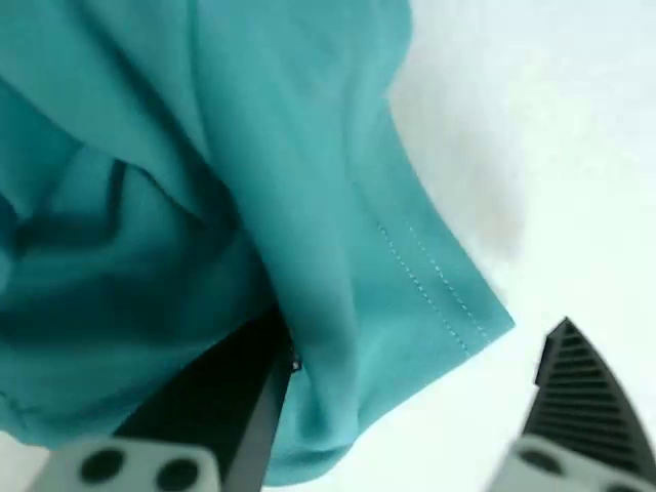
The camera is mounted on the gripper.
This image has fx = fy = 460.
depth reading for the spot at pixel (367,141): 12.0 cm
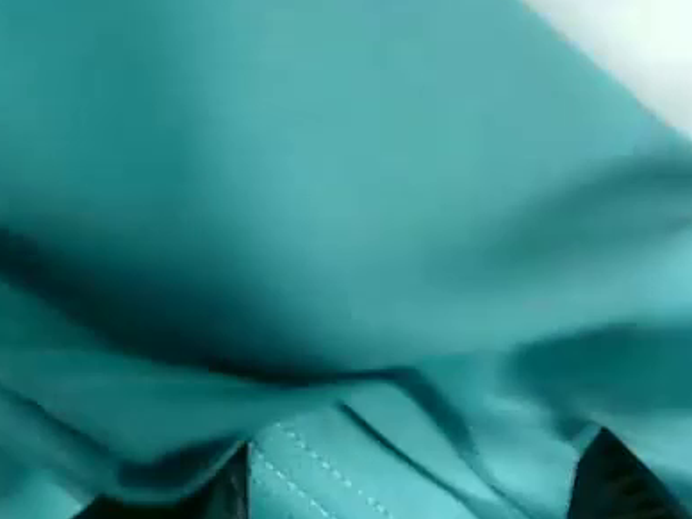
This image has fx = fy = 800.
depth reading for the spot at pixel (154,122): 12.1 cm
